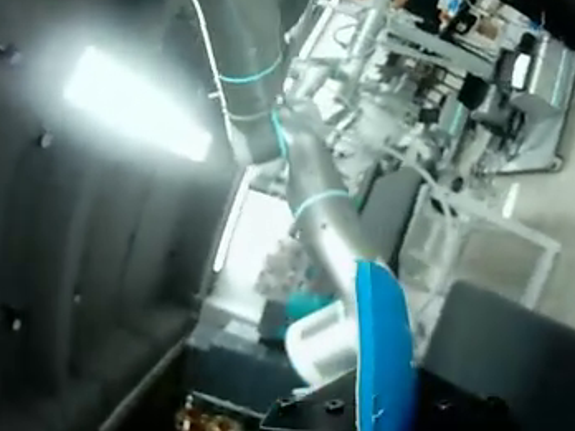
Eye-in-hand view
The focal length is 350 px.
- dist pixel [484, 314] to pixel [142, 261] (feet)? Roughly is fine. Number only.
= 15
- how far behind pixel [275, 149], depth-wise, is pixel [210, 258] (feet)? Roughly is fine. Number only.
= 16
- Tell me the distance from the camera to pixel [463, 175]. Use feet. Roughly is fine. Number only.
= 8
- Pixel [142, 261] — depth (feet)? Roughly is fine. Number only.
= 14
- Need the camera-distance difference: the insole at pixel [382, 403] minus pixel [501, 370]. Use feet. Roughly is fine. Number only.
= -1
